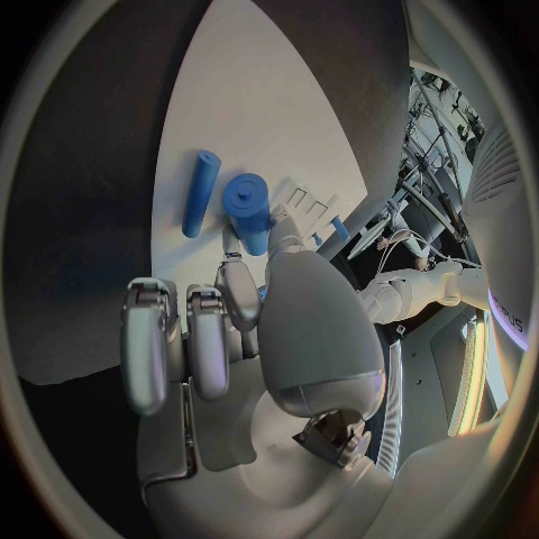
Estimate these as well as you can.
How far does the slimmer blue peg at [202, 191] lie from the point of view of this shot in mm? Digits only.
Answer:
81
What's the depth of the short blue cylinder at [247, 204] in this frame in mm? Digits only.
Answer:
96
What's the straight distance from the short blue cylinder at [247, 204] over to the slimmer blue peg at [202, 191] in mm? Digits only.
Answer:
30
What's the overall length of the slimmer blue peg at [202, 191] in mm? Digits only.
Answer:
51
